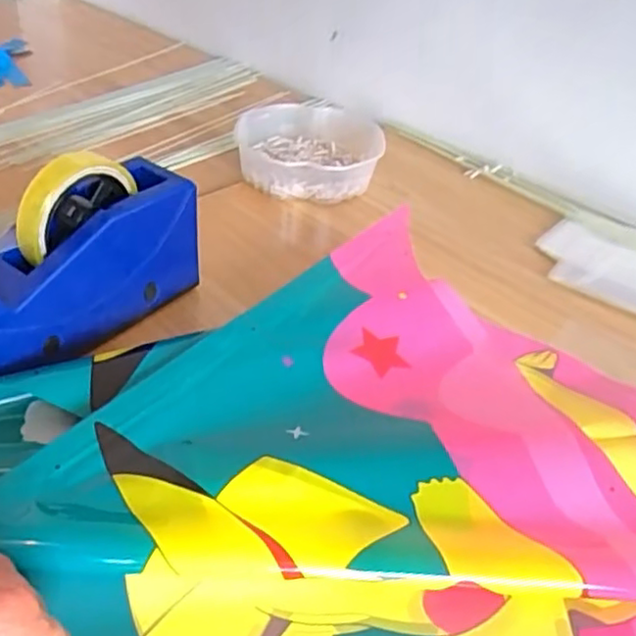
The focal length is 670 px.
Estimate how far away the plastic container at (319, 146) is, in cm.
73.0
